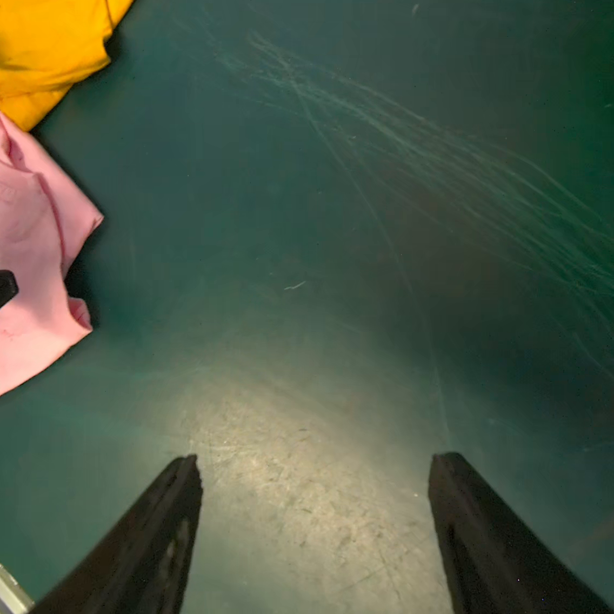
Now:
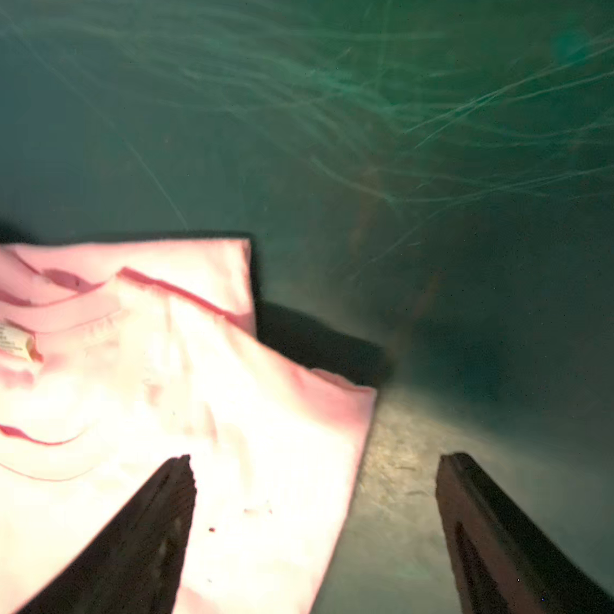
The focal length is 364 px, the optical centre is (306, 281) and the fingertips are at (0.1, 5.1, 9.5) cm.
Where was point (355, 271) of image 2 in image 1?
[590, 445]
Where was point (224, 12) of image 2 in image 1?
[519, 177]
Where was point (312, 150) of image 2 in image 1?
[575, 328]
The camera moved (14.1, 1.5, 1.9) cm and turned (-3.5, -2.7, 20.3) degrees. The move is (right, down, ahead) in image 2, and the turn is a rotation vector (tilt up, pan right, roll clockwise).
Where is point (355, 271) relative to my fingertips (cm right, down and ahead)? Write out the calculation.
Same point in image 1: (590, 445)
Lens distortion: small
Without the rotation = (590, 445) rotated by (3.5, 2.7, -20.3) degrees = (650, 312)
Disparity in x = 650 - 355 = 295 px
Pixels from centre = 650 - 306 = 344 px
Depth = (focal length * move right - pixels from centre * move ahead) / disparity = (364 * 14.1 - 344 * 1.9) / 295 = (5132.4 - 653.6) / 295 = 4478.8 / 295 = 15.2 cm
Right of the camera = (x - centre x) * depth / focal length = (355 - 306) * 15.2 / 364 = 2.0 cm
Down from the camera = (y - centre y) * depth / focal length = (271 - 281) * 15.2 / 364 = -0.4 cm
Offset = (right, down, depth) - fingertips = (2.0, -0.4, 15.2) - (0.1, 5.1, 9.5) = (1.9, -5.5, 5.7) cm
Would closing now pinch that exact spot? no
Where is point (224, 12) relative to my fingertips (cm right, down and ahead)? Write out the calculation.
Same point in image 1: (519, 177)
Lens distortion: small
Without the rotation = (519, 177) rotated by (3.5, 2.7, -20.3) degrees = (492, 75)
Disparity in x = 492 - 224 = 268 px
Pixels from centre = 492 - 306 = 186 px
Depth = (focal length * move right - pixels from centre * move ahead) / disparity = (364 * 14.1 - 186 * 1.9) / 268 = (5132.4 - 353.4) / 268 = 4779 / 268 = 17.8 cm
Right of the camera ≈ -4.0 cm
Down from the camera ≈ -12.3 cm
Offset = (right, down, depth) - fingertips = (-4.0, -12.3, 17.8) - (0.1, 5.1, 9.5) = (-4.1, -17.4, 8.3) cm
Would closing now pinch that exact spot? no
